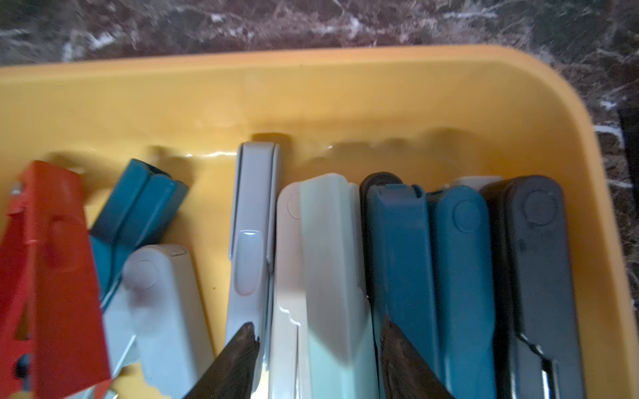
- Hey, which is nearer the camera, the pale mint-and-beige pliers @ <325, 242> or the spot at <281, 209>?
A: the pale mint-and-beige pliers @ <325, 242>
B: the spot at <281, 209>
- A: the pale mint-and-beige pliers @ <325, 242>
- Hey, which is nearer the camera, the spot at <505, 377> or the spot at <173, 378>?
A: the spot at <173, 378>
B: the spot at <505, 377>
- B: the spot at <505, 377>
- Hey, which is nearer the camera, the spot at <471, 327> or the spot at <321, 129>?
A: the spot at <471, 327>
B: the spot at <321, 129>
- A: the spot at <471, 327>
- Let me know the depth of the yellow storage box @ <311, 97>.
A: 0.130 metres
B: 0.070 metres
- A: 0.130 metres
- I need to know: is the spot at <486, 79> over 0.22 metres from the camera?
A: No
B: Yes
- A: No
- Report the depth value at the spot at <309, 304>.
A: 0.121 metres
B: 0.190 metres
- A: 0.121 metres
